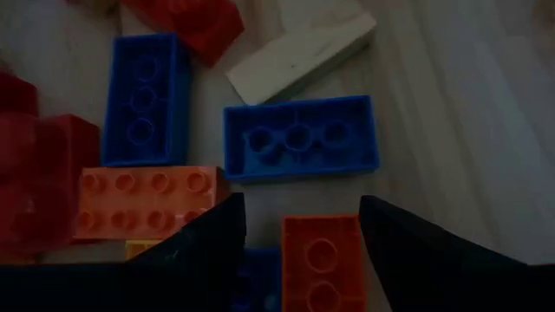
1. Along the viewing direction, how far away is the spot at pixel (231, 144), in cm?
It's roughly 13 centimetres from the lens.
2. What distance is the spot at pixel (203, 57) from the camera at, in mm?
Roughly 145 millimetres.
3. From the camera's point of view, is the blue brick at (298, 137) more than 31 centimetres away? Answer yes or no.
no
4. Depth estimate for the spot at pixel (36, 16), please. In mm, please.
I'd estimate 170 millimetres.
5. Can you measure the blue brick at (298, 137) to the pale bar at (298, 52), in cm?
Estimated: 4 centimetres.
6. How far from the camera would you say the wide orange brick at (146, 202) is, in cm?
It's 12 centimetres away.
